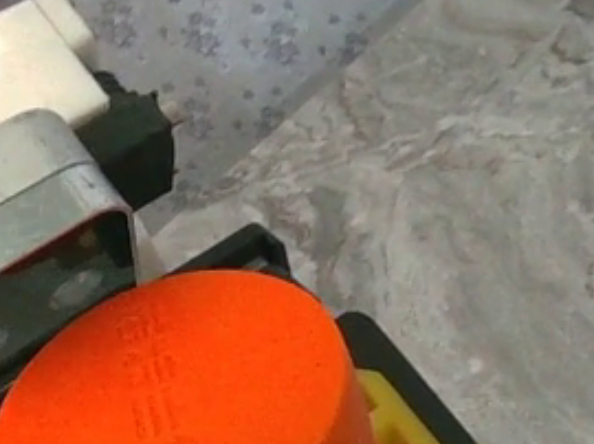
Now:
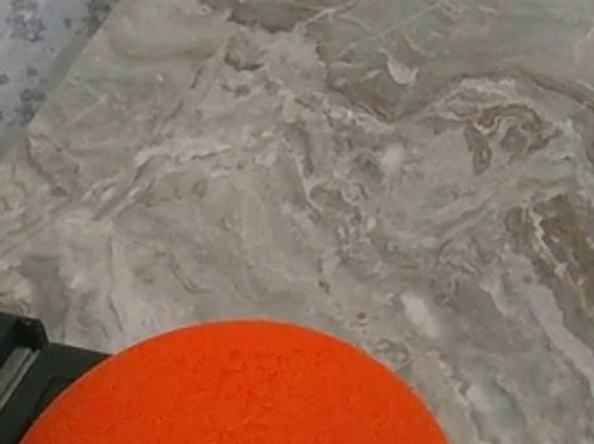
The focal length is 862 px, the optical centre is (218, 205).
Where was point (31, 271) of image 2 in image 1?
[319, 201]
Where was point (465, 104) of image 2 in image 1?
out of view
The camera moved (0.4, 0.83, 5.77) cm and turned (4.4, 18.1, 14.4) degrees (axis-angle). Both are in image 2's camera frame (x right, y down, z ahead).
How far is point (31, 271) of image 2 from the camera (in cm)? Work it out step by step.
In image 1: (319, 201)
Lens distortion: small
Corrected for the turn = (319, 201) rotated by (-4.4, -18.1, -14.4) degrees = (51, 277)
Shift in x = 51 − 31 = 20 px
Pixels from centre = 51 − 218 = -167 px
Depth = (focal length × move right − pixels from centre × move ahead) ÷ shift = (862 × 0.4 − (-167) × 5.77) ÷ 20 = (344.8 − (-963.59)) ÷ 20 = 1308.39 ÷ 20 = 65.4 cm
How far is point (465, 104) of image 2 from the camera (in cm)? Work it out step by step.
In image 1: out of view, so can't triangulate
Estimated depth ≈ 51.8 cm
